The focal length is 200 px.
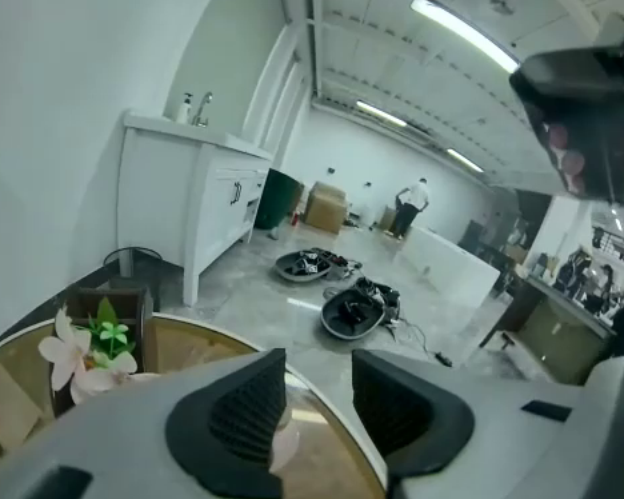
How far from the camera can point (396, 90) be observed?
10.178 feet

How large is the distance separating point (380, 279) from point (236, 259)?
4.763 ft

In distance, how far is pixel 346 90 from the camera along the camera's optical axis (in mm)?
3558

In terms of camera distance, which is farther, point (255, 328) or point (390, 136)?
point (390, 136)

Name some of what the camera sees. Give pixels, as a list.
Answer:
- small container [283, 435]
- pale flower [78, 352]

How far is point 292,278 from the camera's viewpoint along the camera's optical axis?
4.556 feet

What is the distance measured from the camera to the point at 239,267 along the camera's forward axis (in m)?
1.392

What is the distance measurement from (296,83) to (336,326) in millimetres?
3805

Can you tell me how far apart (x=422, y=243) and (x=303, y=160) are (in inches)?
144.86

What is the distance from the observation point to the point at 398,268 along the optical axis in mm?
2592

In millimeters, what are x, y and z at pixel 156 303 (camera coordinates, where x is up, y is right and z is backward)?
(-246, -717, -786)

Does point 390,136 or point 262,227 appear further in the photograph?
point 390,136

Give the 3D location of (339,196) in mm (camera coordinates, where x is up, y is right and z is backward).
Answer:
(899, 460, -3328)

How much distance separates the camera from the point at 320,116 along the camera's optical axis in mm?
4701

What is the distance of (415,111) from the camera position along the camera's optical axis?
3495mm

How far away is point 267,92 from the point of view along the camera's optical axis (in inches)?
81.16

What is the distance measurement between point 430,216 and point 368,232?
8.382 ft

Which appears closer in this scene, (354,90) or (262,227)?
(262,227)
